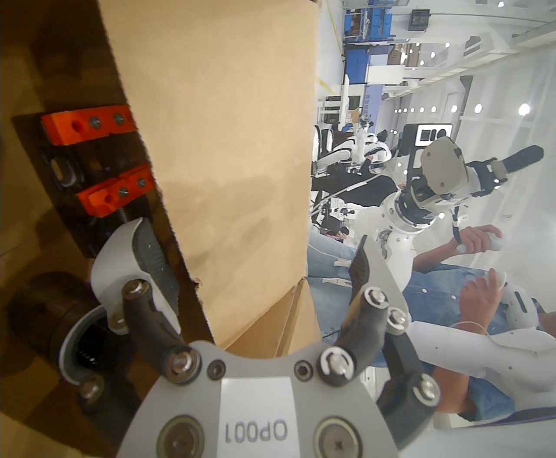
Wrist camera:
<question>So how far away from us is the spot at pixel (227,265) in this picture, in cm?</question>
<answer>about 13.7cm</answer>
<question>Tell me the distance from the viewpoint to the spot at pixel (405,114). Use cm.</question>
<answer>about 625.0cm</answer>
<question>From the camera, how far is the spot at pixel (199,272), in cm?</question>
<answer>about 12.1cm</answer>
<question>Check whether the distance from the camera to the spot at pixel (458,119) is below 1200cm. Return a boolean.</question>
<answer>true</answer>
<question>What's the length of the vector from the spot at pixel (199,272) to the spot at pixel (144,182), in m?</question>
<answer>about 0.078m</answer>
